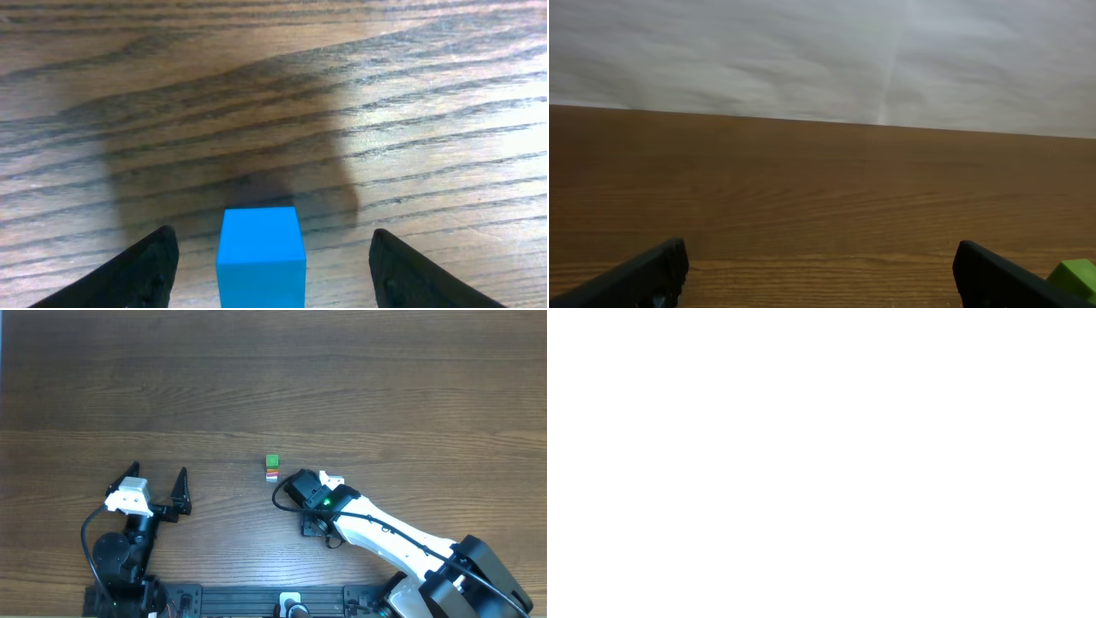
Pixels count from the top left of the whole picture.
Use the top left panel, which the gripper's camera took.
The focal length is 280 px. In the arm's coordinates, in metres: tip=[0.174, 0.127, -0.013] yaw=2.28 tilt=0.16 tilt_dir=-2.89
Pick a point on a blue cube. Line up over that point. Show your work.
Blue cube: pixel (260, 251)
Going straight down, the gripper lands at: (273, 243)
Gap right in the image ≈ -0.005 m
Gap up in the image ≈ 0.012 m (as if seen from straight overhead; perspective puts the point's pixel below the landing spot)
Image right, in the arm's axes = (cos(yaw), sin(yaw)) = (cos(2.28), sin(2.28)) = (-0.651, 0.759)
Image up, in the arm's axes = (-sin(yaw), cos(yaw)) = (-0.759, -0.651)
Move = gap right × image right + gap up × image up = -0.005 × (-0.651, 0.759) + 0.012 × (-0.759, -0.651) = (-0.006, -0.012) m
Goal = tip + move = (0.174, 0.127) + (-0.006, -0.012) = (0.168, 0.115) m
Length of the move = √((-0.006)² + (-0.012)²) = 0.013 m
Lined up before the move (within 0.02 m)? 0.013 < 0.02, so yes
